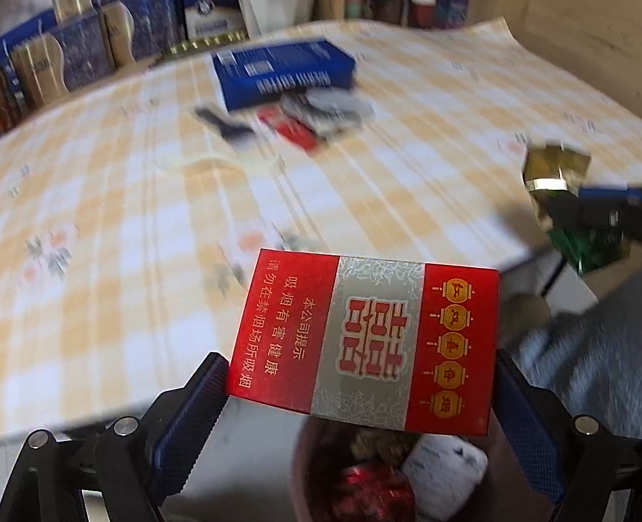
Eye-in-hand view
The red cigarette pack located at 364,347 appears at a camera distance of 106 millimetres.
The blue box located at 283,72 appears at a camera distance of 319 millimetres.
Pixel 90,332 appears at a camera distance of 176 millimetres.
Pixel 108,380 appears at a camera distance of 158 millimetres.
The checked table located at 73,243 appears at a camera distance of 225 millimetres.
